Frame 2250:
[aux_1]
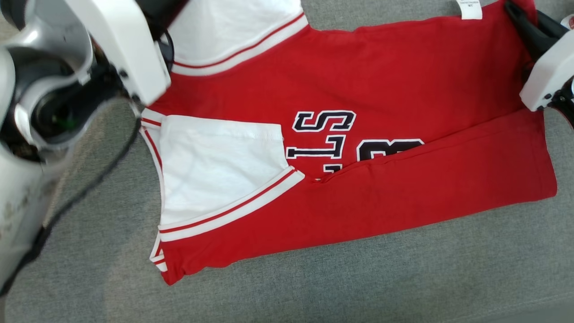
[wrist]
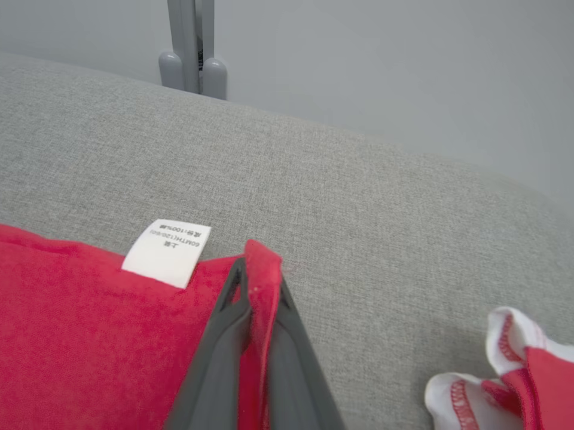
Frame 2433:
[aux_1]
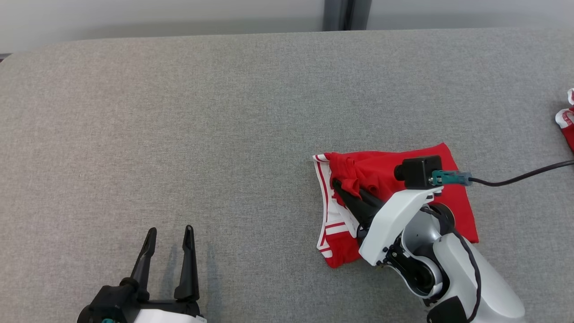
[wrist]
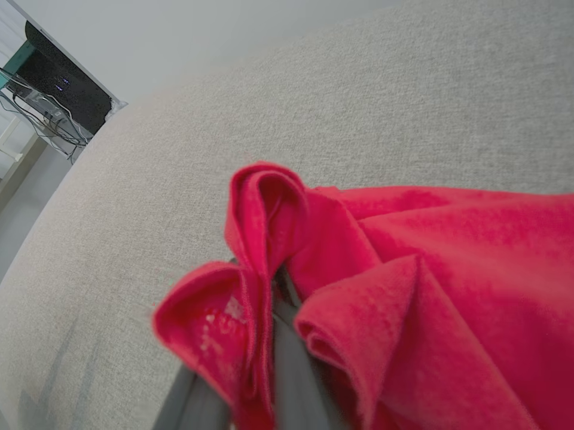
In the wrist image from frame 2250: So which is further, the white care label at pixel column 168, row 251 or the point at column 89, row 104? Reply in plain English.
I think the point at column 89, row 104.
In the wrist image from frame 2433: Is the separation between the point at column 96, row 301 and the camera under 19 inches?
Yes
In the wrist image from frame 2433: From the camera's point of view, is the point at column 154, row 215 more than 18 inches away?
No
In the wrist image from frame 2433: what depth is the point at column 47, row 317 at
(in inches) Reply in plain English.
The camera is 10.9 inches from the point at column 47, row 317.
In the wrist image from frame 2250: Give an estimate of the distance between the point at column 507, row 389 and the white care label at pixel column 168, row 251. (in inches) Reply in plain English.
It's about 5.7 inches.
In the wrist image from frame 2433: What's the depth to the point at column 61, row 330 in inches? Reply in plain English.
About 10.0 inches.
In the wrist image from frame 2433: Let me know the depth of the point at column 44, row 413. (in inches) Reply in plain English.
Depth: 8.5 inches.
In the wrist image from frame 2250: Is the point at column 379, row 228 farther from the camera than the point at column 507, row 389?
Yes
